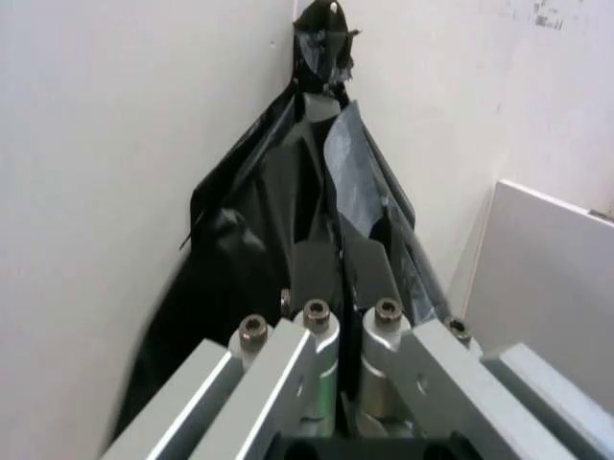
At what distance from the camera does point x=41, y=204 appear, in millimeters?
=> About 266 mm.
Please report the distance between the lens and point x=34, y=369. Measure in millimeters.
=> About 298 mm.
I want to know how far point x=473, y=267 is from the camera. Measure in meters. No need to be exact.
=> It's about 0.73 m away.
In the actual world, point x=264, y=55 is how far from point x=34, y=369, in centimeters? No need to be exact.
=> About 33 cm, straight-line.
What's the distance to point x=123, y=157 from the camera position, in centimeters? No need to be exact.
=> Around 29 cm.
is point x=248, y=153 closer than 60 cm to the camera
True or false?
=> True
